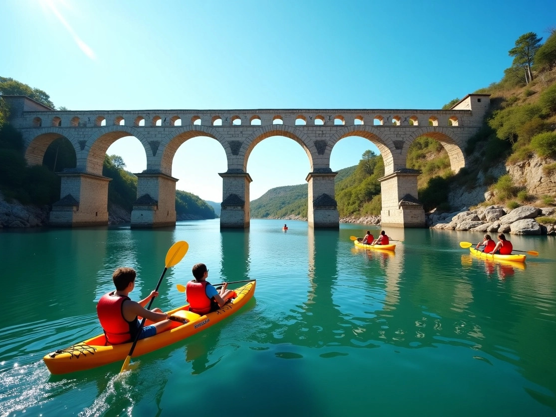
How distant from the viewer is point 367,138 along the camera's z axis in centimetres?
2520

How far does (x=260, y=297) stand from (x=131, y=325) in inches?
98.6

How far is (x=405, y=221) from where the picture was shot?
2199cm

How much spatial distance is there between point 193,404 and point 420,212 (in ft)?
76.6

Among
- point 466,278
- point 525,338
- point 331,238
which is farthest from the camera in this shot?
point 331,238

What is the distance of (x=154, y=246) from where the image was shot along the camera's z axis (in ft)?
38.5

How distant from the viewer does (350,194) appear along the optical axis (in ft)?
155

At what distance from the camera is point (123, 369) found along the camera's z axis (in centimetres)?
272

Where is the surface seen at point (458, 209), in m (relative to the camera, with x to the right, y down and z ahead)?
(15.44, 0.11, 23.05)

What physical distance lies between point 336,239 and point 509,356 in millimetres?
12201

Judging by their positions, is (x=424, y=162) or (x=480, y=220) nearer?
(x=480, y=220)

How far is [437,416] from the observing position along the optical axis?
2083mm

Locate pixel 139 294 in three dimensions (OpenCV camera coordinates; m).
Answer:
(-2.58, 1.61, 5.04)

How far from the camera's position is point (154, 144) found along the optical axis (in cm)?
2356

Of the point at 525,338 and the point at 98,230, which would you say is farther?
the point at 98,230

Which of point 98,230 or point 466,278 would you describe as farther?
point 98,230

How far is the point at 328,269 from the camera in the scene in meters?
7.25

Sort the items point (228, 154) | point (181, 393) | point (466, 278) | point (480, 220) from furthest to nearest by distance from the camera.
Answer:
point (228, 154), point (480, 220), point (466, 278), point (181, 393)

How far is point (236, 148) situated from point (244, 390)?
22.3 metres

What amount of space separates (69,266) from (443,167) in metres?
32.7

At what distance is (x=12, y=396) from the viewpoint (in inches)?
91.7

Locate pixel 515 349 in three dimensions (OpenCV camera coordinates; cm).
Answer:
(272, 162, 309)

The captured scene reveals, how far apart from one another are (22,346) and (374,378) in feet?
13.1
